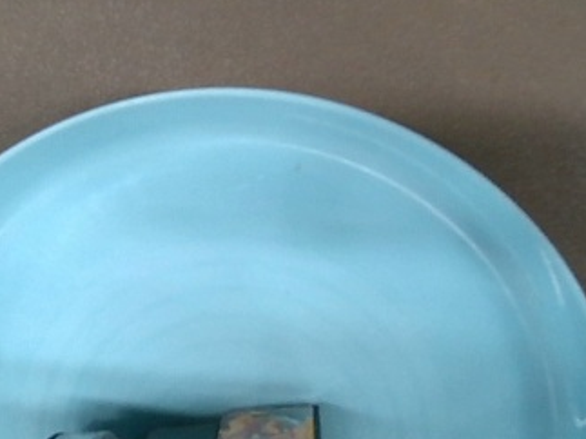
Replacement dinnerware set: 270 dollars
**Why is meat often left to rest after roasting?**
So it keeps its juices

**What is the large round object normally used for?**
Serving or holding food

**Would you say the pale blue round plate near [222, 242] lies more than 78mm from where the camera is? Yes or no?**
yes

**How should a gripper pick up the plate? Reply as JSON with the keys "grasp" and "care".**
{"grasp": "pinch the raised rim", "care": "keep it level and grip gently so it does not slip"}

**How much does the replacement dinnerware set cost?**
270 dollars

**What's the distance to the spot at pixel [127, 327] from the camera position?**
175mm

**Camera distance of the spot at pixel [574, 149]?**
174mm

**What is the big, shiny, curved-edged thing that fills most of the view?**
It is a light blue round plate.

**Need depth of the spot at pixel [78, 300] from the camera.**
173mm

